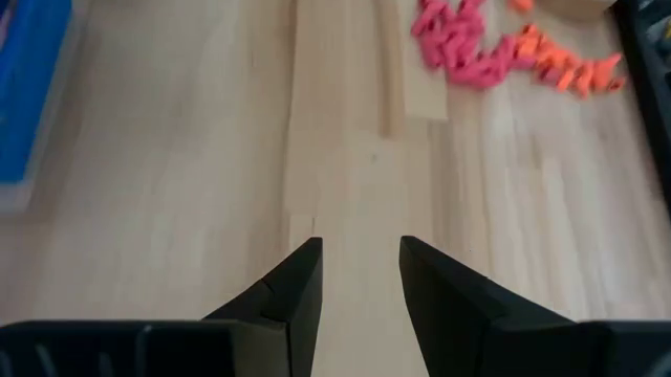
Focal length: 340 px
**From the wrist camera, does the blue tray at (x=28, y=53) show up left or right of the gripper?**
left

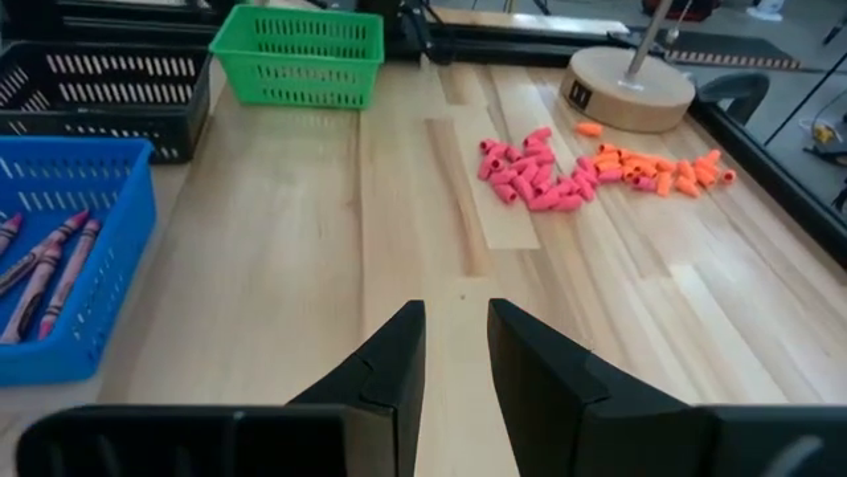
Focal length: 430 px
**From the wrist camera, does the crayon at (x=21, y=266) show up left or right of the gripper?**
left

